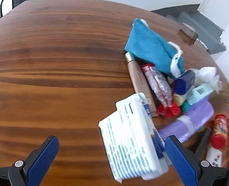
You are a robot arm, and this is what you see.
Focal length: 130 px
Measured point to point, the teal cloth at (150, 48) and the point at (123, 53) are 8.4cm apart.
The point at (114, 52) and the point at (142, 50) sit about 7.6cm from each other.
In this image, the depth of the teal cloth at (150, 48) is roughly 18.4cm.
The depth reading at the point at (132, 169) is 10.9cm.
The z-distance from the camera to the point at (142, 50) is 19.3cm.
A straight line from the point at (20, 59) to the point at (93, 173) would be 22.6cm long.
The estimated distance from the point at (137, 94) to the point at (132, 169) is 9.0cm.
